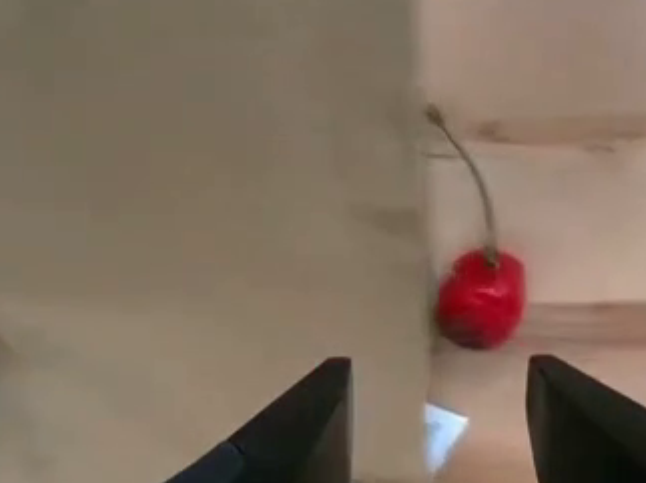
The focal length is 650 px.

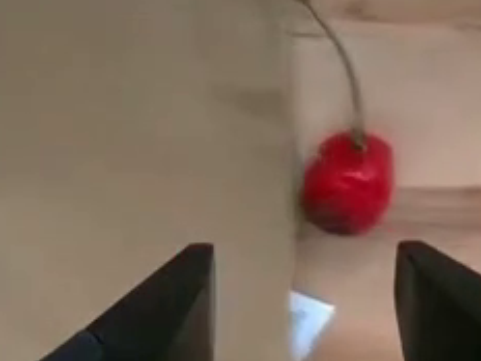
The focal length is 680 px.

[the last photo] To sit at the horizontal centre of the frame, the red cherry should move left.
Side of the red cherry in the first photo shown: right.
